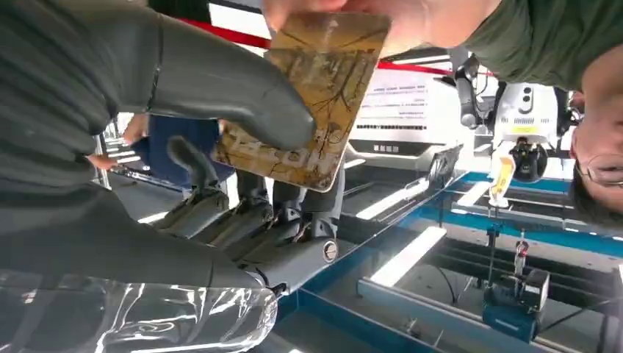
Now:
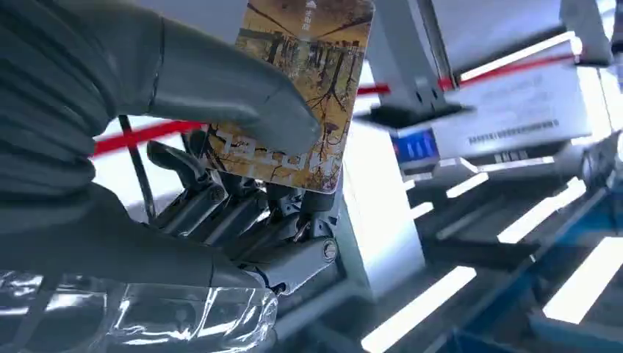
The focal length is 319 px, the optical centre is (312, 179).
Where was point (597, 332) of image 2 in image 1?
[402, 294]
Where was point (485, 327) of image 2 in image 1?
[324, 287]
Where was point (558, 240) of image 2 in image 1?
[399, 223]
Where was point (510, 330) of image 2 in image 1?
[344, 290]
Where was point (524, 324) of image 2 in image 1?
[355, 287]
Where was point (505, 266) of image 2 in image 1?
[356, 239]
